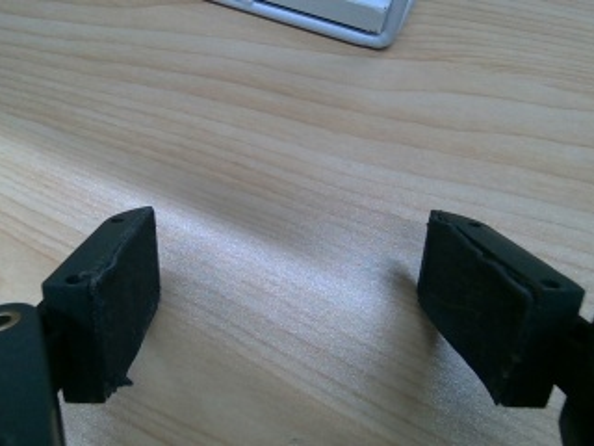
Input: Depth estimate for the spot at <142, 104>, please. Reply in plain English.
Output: 13.2 centimeters from the camera.
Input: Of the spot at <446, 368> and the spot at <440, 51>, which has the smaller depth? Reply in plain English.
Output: Should be the spot at <446, 368>.
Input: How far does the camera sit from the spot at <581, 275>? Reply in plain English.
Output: About 11.7 centimeters from the camera.
